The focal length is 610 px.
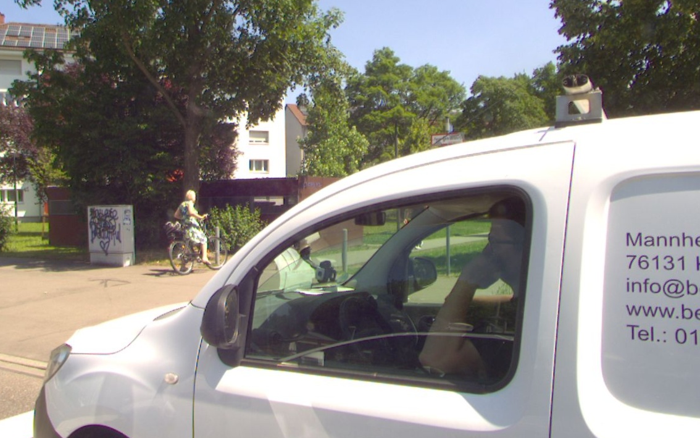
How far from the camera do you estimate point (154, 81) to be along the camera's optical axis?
1499 centimetres

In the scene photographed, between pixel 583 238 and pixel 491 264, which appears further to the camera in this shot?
pixel 491 264

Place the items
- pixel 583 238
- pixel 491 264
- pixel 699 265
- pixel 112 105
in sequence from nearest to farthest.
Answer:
pixel 699 265, pixel 583 238, pixel 491 264, pixel 112 105

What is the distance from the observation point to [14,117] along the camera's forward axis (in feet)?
112

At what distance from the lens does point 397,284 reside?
3.41m

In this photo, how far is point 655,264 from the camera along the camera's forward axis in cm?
156

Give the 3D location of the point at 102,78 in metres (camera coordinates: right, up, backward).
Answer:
(-7.05, 3.85, -16.36)

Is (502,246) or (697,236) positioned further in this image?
(502,246)

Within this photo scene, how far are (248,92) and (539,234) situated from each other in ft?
45.3

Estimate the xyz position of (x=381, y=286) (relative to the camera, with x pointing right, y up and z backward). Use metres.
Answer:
(0.16, -0.36, -3.41)

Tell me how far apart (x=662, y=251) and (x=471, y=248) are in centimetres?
46

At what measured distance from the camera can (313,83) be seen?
18.7 m

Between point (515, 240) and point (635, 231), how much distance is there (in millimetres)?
386

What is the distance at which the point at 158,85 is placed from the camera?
49.5ft

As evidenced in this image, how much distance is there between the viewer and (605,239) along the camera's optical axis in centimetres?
164

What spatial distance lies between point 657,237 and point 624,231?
0.28 feet

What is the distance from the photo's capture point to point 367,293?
3.49 metres

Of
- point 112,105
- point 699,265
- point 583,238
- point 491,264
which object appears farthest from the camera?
point 112,105

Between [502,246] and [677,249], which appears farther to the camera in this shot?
[502,246]

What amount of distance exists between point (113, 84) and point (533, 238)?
16538 millimetres

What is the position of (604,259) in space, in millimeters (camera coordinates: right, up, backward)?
(616, -95, -1612)

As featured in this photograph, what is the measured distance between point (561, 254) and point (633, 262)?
0.16 m

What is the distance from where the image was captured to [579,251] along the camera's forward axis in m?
1.59
